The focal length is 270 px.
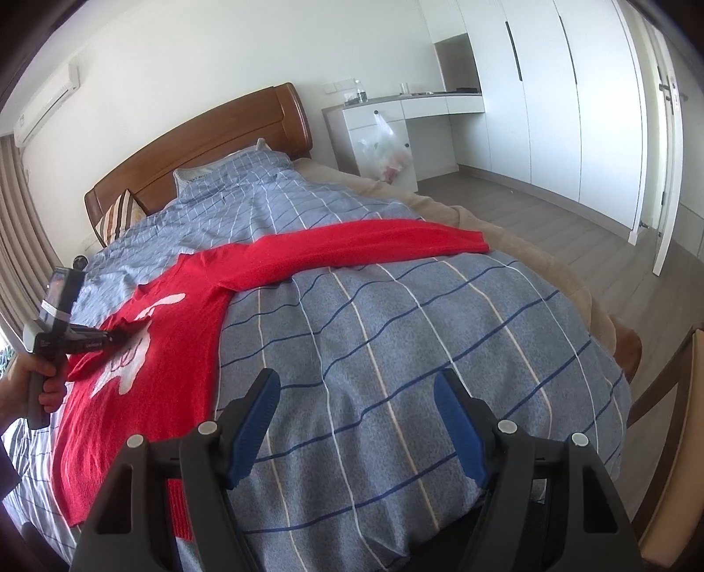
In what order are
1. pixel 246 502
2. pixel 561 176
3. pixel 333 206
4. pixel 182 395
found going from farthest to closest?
pixel 561 176 → pixel 333 206 → pixel 182 395 → pixel 246 502

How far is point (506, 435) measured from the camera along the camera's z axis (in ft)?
0.216

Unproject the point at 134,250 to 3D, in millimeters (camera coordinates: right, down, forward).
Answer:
(-1018, -234, 918)

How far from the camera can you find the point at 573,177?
117.6 centimetres

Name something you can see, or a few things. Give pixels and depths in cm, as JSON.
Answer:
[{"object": "wooden headboard", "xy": [212, 144], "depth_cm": 140.3}, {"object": "translucent plastic bag", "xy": [387, 148], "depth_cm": 152.4}, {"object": "white cabinet", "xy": [353, 128], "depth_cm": 141.5}]

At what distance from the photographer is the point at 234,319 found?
0.903 ft

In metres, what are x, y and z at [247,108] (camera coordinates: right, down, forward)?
(-0.736, -1.306, 1.381)

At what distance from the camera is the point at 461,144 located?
6.657 feet

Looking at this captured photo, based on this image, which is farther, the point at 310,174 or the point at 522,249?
the point at 310,174

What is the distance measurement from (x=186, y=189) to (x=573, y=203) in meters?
2.439

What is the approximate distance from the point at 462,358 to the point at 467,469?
103mm

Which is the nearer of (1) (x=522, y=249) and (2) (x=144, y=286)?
(1) (x=522, y=249)

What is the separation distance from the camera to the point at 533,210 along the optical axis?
1.415 metres

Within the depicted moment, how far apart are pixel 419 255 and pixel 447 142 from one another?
2464 millimetres

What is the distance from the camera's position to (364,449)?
15.0 centimetres

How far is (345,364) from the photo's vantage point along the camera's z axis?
19.4cm

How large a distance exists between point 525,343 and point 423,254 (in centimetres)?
14.2

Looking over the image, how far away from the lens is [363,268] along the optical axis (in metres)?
0.281
